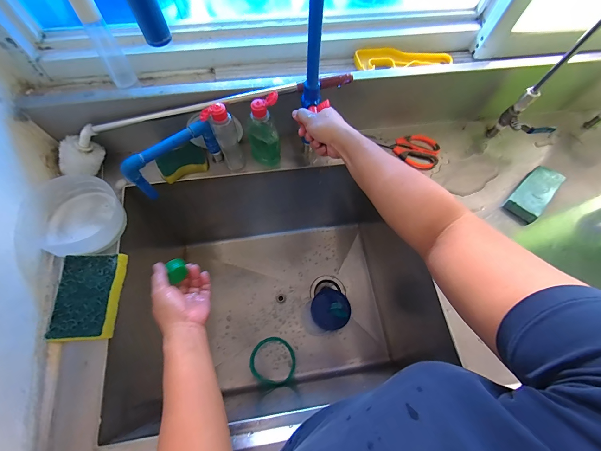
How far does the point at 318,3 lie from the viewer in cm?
37.4

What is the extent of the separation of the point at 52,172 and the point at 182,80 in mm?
329

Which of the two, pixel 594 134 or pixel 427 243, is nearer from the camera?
pixel 427 243

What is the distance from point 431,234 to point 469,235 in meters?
0.048

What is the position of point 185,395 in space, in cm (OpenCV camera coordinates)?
(-14.4, 21.3, 35.2)

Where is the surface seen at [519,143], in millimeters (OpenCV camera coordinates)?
(531, -199, 679)

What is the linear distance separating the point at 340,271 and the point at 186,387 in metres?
0.655

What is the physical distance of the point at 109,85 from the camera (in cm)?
55.6

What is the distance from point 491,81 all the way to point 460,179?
0.239 meters

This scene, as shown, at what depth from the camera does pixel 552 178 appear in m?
0.621

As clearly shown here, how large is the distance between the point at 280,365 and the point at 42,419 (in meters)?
0.528

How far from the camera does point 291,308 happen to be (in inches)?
34.89

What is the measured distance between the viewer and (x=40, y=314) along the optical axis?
48.3 centimetres

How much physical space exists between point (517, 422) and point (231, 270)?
2.723 feet

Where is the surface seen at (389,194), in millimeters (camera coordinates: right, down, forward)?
(122, -42, 385)

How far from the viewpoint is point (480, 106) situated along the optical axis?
69.8cm

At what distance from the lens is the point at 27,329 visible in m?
0.452

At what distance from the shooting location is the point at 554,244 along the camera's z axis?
23.87 inches

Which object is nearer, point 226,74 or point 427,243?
point 427,243

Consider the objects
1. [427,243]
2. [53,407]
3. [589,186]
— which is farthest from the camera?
[589,186]

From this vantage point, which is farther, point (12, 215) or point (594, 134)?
point (594, 134)

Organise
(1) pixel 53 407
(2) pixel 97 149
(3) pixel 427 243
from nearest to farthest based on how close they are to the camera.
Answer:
(3) pixel 427 243 < (1) pixel 53 407 < (2) pixel 97 149

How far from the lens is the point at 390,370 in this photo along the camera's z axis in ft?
2.508
